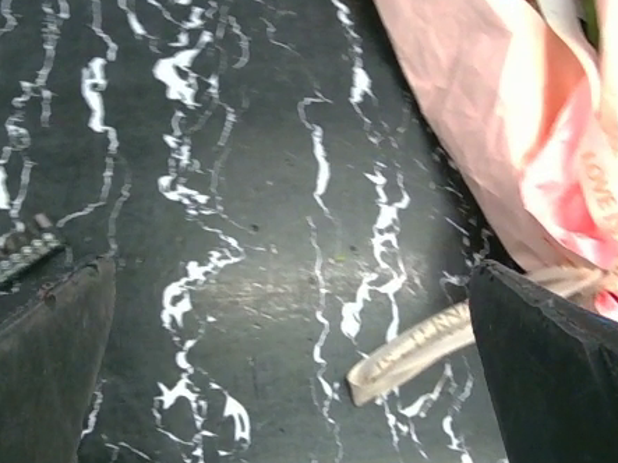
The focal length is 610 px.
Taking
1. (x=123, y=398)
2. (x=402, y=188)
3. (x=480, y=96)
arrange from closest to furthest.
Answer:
1. (x=123, y=398)
2. (x=480, y=96)
3. (x=402, y=188)

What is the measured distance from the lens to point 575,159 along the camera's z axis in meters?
0.36

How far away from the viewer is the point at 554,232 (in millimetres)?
350

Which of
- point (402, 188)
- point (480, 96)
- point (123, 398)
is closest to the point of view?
point (123, 398)

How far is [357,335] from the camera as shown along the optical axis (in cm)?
37.4

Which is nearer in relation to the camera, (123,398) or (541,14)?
(123,398)

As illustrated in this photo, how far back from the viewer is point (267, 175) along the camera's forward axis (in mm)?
389

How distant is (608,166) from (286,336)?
0.21 m

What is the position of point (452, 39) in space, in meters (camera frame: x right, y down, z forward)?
(0.093, -0.124, 0.385)

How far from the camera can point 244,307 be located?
0.37 metres

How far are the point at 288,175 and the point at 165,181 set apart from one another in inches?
3.08

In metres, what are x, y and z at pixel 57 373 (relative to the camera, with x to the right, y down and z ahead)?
(-0.048, 0.027, 0.116)

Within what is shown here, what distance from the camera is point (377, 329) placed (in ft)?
1.24

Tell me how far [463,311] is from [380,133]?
0.13 m

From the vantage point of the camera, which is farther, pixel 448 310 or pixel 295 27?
pixel 295 27

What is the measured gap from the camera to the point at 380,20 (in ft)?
1.42

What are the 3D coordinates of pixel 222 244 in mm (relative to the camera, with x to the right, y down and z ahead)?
(-53, 8, 373)

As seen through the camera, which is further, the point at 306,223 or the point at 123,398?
the point at 306,223

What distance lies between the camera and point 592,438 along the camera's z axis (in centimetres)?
9.1

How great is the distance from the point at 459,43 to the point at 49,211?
0.904 ft

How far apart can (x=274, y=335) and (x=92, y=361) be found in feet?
0.76

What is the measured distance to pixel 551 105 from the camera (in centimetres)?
36.9

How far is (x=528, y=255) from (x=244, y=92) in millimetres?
208
